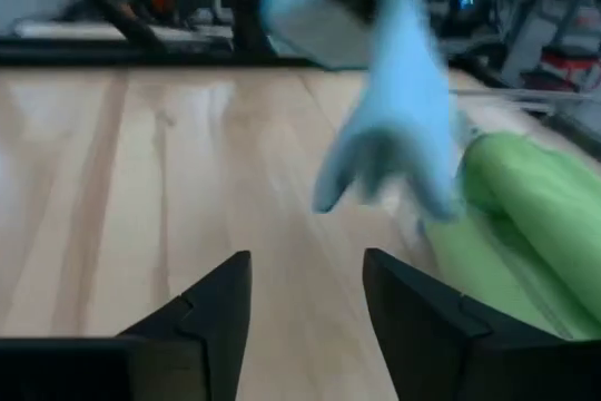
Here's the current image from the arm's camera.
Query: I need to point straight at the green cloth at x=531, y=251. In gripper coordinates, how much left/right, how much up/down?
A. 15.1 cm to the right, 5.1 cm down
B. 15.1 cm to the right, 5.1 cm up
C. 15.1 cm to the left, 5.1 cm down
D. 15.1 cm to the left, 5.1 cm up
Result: A
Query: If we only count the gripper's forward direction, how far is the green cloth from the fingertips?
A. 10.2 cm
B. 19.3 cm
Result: A
